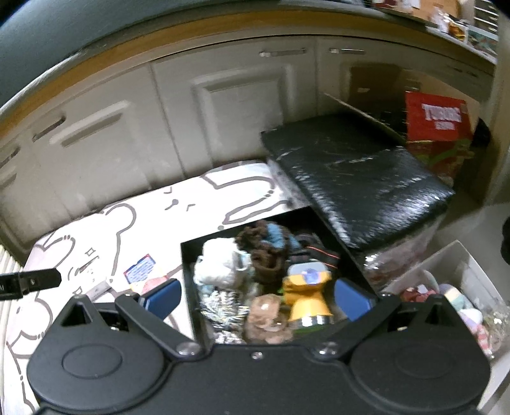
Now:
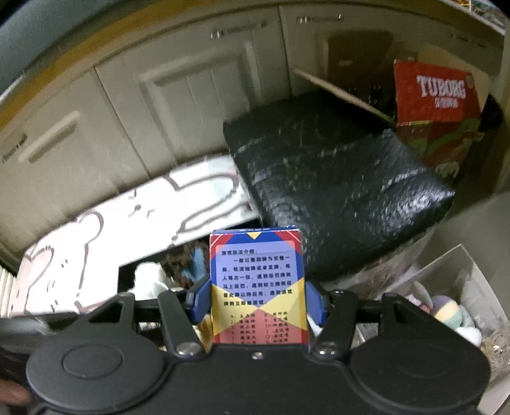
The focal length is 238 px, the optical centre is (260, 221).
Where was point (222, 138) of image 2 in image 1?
[258, 146]
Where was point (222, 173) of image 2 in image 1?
[258, 177]
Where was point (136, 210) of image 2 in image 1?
[173, 204]
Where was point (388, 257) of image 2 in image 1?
[410, 237]
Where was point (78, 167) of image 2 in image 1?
[115, 157]
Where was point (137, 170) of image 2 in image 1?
[174, 168]
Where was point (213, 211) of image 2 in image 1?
[255, 206]
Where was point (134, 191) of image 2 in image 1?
[169, 187]
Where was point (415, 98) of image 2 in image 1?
[420, 122]
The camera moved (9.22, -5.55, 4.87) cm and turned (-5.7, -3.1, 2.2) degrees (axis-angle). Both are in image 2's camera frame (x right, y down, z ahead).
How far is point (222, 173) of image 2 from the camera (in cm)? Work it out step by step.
In image 1: (258, 177)
Lens distortion: small
Corrected for the turn = (258, 177) rotated by (5.7, 3.1, -2.2) degrees = (269, 152)
Shift in x = 269 - 222 = 47 px
Pixels from centre = 269 - 260 = 9 px
Depth = (focal length * move right - pixels from centre * move ahead) / shift = (238 * 9.22 - 9 * 4.87) / 47 = (2194.36 - 43.83) / 47 = 2150.53 / 47 = 45.8 cm
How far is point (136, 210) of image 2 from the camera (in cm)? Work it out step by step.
In image 1: (173, 204)
Lens distortion: too large to triangulate
Estimated depth ~ 43.7 cm
